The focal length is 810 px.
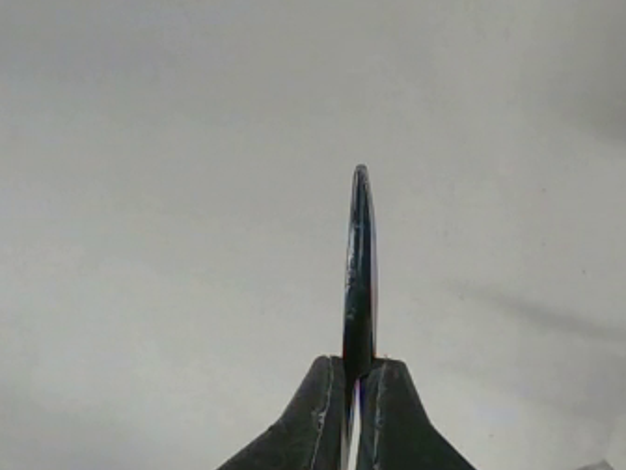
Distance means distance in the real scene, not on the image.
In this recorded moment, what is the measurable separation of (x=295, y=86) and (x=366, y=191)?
3.5 cm

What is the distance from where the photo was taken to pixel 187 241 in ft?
0.869

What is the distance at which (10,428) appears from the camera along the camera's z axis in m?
0.339

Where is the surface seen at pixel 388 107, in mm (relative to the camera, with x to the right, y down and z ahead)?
(21, -34, 219)

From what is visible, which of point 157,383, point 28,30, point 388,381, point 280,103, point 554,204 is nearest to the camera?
point 388,381

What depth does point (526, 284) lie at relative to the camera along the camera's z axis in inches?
8.68

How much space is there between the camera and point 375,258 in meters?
0.237

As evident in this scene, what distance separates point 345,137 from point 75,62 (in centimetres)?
9.0

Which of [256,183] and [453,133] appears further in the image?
[256,183]

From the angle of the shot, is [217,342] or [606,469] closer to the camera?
[606,469]

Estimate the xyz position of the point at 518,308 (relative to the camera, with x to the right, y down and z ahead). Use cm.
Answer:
(5.9, 2.1, 22.4)

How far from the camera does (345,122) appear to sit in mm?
226

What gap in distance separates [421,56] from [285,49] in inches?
1.54

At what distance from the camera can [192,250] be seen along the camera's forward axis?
0.870 ft

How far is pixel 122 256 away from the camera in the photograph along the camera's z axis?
0.915 feet

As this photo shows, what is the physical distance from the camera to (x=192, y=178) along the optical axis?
25.5 cm

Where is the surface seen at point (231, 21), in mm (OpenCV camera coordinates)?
(-22, -59, 230)

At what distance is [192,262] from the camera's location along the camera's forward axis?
10.51 inches

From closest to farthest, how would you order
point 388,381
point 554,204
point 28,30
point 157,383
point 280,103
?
point 388,381 → point 554,204 → point 280,103 → point 28,30 → point 157,383

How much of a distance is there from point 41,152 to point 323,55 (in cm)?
10.8

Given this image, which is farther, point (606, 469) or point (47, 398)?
point (47, 398)

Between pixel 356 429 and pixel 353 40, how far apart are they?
0.135 m

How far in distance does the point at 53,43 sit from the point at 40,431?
0.519 ft
